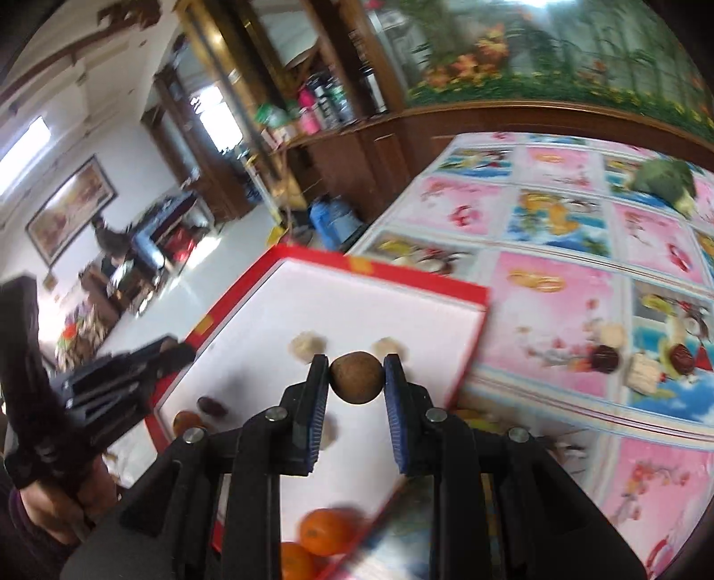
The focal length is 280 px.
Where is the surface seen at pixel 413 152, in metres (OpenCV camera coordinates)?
(0.319, -0.753, 1.301)

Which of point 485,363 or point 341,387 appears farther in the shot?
point 485,363

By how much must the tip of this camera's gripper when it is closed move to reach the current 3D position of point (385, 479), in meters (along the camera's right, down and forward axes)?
(0.018, 0.078, 0.012)

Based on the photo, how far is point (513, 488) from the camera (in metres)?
0.047

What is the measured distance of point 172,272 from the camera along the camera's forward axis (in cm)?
290.6

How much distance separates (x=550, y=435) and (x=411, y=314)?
0.475 ft

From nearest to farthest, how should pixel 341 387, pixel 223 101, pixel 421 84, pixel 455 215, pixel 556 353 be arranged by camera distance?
pixel 341 387 → pixel 556 353 → pixel 455 215 → pixel 421 84 → pixel 223 101

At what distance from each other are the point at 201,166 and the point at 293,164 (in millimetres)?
1965

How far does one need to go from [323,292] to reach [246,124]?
210.0 centimetres

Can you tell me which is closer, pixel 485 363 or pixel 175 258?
pixel 485 363

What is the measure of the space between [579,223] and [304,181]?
6.650 feet

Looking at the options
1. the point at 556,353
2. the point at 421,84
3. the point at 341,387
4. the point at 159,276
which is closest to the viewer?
the point at 341,387

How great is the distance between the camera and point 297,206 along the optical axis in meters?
2.088

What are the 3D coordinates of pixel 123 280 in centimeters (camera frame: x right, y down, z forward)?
(-281.0, -17.1, 248.3)

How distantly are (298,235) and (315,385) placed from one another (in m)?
2.041

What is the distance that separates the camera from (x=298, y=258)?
0.323 meters

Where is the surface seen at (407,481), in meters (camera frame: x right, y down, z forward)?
(0.033, 0.116, 0.139)

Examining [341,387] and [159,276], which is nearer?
[341,387]

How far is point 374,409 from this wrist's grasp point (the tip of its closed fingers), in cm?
6.6

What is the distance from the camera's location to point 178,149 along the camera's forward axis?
330.8 cm

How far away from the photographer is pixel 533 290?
0.655ft

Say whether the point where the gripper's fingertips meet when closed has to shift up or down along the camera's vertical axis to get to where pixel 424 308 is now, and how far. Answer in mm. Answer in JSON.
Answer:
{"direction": "up", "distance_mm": 24}

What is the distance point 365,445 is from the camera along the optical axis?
0.161 meters

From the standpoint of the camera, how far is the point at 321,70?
131.3 cm

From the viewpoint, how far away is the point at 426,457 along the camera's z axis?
0.065m

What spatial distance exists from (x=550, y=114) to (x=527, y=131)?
0.144 meters

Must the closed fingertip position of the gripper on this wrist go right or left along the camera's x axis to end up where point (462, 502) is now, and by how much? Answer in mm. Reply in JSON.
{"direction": "right", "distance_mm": 23}
